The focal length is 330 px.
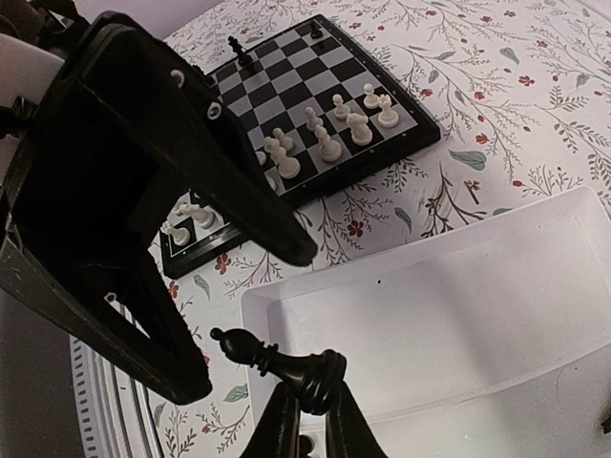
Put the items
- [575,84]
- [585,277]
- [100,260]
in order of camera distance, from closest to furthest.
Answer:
[100,260]
[585,277]
[575,84]

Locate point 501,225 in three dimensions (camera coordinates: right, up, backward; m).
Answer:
(0.143, 0.001, -0.211)

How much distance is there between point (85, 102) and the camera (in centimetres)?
7.4

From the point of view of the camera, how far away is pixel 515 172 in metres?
0.23

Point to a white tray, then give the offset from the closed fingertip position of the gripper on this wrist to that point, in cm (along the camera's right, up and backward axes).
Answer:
[458,287], offset (10.4, 1.0, -11.3)

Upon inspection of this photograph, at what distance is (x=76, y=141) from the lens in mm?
79

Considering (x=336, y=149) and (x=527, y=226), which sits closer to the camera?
(x=527, y=226)

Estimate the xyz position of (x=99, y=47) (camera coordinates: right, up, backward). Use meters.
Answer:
(-0.057, 0.049, -0.068)

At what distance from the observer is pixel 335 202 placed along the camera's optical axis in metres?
0.27

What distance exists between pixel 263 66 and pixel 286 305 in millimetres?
294

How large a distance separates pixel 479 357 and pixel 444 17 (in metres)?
0.39

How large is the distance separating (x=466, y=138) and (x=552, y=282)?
0.14 meters

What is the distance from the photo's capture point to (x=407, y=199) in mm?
250

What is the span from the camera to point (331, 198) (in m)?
0.28

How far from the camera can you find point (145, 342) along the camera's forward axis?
0.08 m

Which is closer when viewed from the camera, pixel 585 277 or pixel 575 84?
pixel 585 277

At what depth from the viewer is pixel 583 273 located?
0.17 m

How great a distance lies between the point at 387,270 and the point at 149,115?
0.655ft
